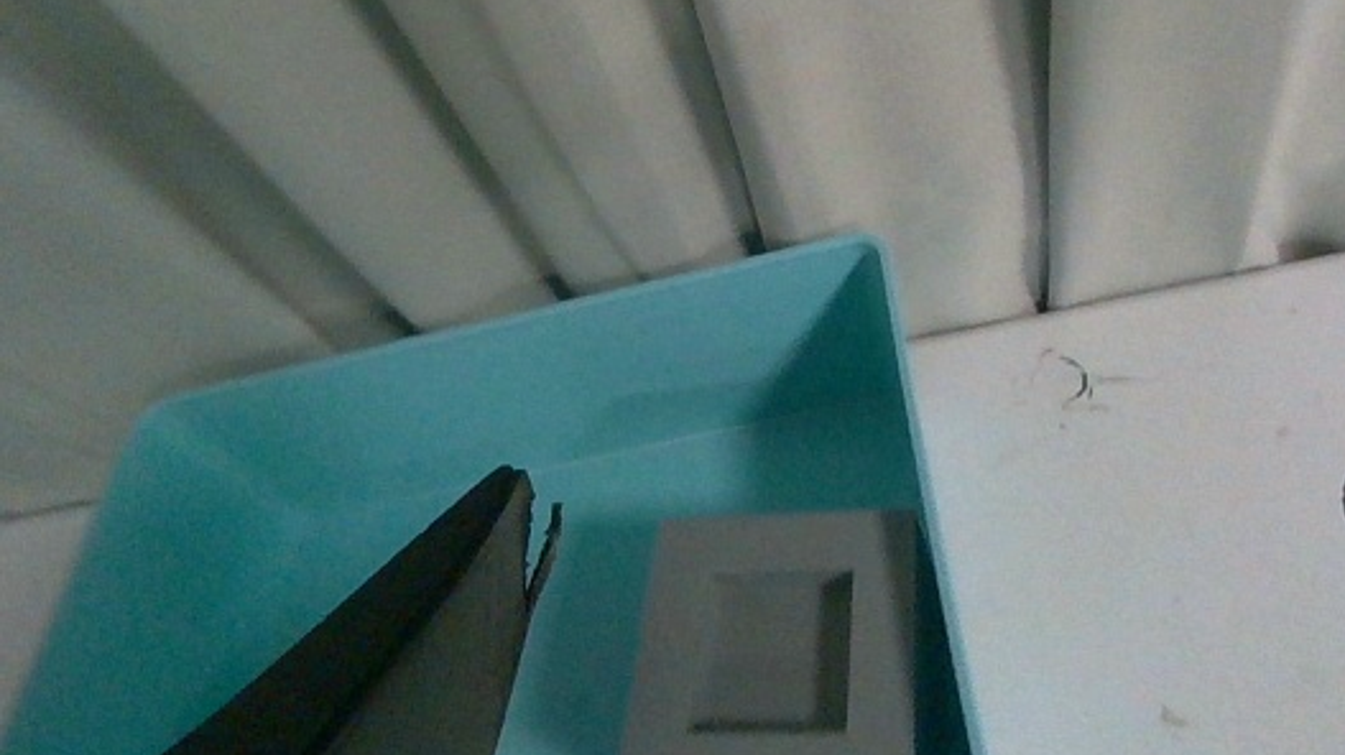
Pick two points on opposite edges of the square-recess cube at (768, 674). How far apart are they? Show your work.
Actual size ≈ 8.5 cm
Opposite edges: (633, 676), (911, 673)
Size in pixels = √((911 - 633)² + (676 - 673)²) = 278 px
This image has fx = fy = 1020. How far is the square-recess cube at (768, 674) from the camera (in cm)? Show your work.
Distance from the camera = focal length × actual size / size in pixels = 1020 × 8.5 / 278 = 31.2 cm
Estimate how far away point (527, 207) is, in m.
0.369
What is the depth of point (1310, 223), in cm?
44.1
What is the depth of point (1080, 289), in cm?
45.2
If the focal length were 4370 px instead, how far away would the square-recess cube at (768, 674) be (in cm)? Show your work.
Distance from the camera = focal length × actual size / size in pixels = 4370 × 8.5 / 278 = 133.6 cm
